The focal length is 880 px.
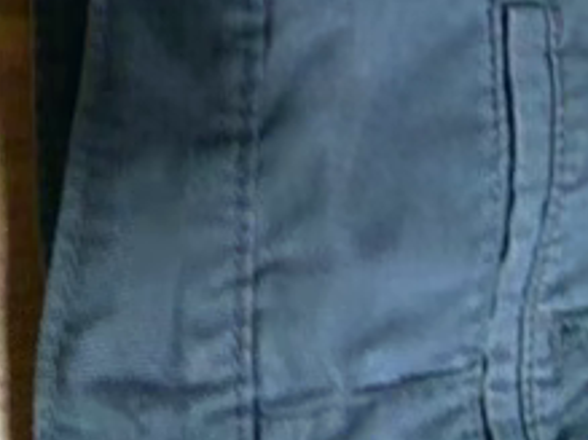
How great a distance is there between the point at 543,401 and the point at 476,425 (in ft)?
0.06

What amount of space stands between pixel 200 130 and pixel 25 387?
5.3cm

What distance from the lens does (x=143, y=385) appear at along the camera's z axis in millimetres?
148

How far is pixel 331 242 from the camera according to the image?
0.534ft

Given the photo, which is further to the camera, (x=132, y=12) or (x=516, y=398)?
(x=516, y=398)

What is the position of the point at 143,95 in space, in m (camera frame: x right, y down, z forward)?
(-0.025, -0.021, 0.143)

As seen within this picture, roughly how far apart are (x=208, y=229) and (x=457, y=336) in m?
0.06

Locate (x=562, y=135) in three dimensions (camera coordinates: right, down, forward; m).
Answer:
(0.053, -0.017, 0.189)

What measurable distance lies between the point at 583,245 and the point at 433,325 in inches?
1.64

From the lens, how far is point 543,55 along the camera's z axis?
18.5 cm

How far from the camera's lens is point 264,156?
15.5 centimetres

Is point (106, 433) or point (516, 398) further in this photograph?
point (516, 398)

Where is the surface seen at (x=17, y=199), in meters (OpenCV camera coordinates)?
(-0.046, -0.003, 0.140)

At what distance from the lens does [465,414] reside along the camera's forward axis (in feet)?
0.60

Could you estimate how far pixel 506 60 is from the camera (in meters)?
0.18

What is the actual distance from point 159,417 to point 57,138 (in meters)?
0.05

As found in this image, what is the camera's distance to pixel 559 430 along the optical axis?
0.645ft

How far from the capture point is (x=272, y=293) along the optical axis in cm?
15.7

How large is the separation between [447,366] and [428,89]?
0.177ft

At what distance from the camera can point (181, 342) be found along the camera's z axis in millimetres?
150
